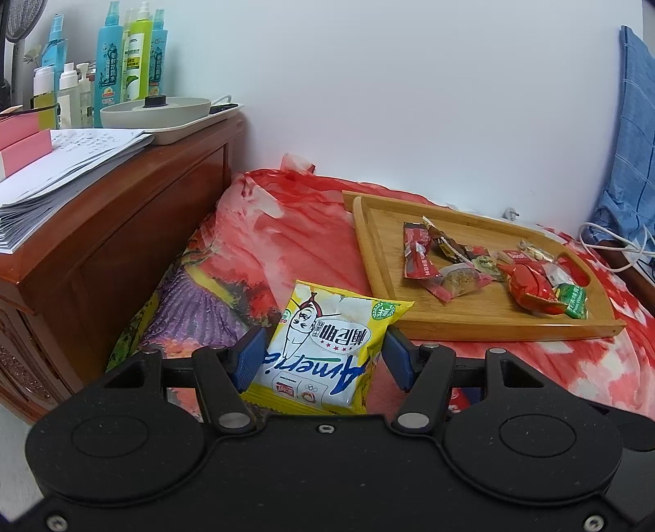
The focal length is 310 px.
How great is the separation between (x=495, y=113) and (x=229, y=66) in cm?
55.2

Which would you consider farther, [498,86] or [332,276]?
[498,86]

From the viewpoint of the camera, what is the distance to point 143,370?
0.076m

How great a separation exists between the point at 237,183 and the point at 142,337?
0.316 meters

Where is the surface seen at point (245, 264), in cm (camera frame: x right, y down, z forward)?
(-7.7, 0.6, 28.6)

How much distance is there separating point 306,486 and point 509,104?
2.338 feet

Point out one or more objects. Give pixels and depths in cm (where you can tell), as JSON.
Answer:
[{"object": "wooden cabinet", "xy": [123, 229], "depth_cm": 20.7}, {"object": "blue cloth", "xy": [631, 143]}]

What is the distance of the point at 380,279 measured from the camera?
0.241 meters

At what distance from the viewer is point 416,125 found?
551 mm

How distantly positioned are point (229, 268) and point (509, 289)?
294mm

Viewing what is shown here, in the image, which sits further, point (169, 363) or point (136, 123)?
point (136, 123)

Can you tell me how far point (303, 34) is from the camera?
458 mm

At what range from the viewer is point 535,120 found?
518 mm

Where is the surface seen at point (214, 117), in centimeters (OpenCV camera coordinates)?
(-16.0, -20.1, 38.5)

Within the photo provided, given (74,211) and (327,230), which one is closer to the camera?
(74,211)

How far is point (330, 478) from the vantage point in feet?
0.146

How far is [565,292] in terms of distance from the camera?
0.917ft

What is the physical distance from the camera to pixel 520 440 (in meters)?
0.046
